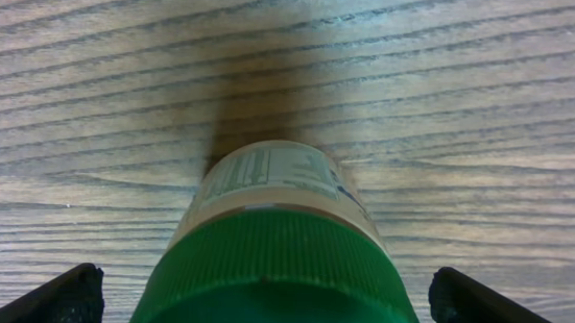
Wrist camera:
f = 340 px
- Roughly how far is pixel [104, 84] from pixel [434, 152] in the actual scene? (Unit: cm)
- approximately 13.2 cm
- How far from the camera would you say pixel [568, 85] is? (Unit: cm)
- approximately 13.1 cm
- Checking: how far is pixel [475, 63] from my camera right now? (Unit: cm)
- approximately 12.7 cm
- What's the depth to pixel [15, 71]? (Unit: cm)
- approximately 12.4 cm
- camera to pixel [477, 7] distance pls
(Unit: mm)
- approximately 121 mm
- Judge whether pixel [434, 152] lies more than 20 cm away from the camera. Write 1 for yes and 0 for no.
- 0
